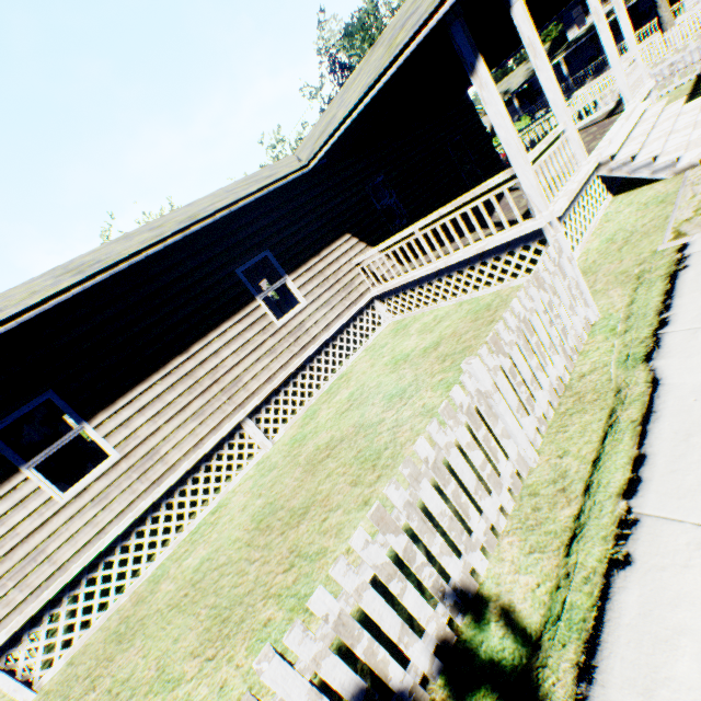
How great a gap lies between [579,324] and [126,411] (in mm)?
7374

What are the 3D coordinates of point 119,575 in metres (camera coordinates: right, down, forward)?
(-4.65, 4.54, 7.06)

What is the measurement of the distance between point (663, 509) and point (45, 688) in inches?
331

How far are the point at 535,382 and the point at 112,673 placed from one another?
21.4 ft

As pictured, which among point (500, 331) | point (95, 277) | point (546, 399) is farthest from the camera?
point (95, 277)

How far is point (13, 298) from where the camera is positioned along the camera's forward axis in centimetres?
682

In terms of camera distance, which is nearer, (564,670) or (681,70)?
(564,670)

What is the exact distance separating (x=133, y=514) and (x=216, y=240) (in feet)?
18.4

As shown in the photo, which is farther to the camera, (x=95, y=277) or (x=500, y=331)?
(x=95, y=277)

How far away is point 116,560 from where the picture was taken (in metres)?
6.11

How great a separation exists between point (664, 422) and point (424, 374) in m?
3.69

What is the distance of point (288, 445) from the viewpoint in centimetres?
739

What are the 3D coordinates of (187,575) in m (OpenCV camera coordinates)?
(-2.57, 3.55, 5.54)

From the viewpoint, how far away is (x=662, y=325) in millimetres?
3771

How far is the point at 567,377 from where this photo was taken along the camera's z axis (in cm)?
400

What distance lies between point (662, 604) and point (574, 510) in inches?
32.8

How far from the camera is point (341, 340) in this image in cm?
1216

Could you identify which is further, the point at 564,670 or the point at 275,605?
the point at 275,605

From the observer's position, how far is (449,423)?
2791 millimetres

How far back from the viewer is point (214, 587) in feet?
16.0

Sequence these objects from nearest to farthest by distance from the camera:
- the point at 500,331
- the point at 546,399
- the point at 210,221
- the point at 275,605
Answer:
the point at 500,331 < the point at 546,399 < the point at 275,605 < the point at 210,221

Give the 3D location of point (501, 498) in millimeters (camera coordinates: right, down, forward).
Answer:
(1304, 1285, 3035)

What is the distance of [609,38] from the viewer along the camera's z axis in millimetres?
9320
